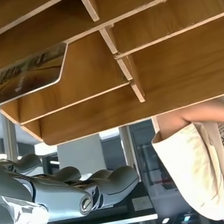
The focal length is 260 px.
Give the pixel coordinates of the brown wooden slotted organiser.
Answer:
(151, 34)

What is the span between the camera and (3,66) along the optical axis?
0.162 metres

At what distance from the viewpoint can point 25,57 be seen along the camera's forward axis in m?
0.158

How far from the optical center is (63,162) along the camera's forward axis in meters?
1.068

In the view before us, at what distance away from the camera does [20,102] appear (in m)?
0.211
